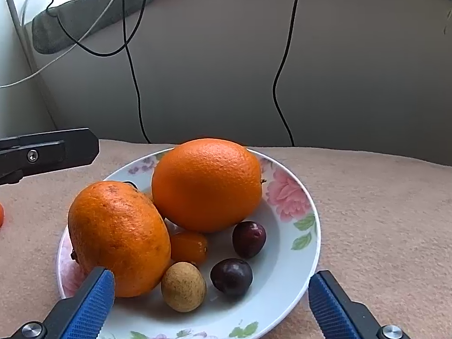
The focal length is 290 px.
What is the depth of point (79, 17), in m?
0.367
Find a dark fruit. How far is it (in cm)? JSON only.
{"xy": [232, 276], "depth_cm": 16.0}
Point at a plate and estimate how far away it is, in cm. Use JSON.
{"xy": [141, 329], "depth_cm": 14.6}
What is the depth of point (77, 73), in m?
0.448
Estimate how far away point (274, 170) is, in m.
0.209
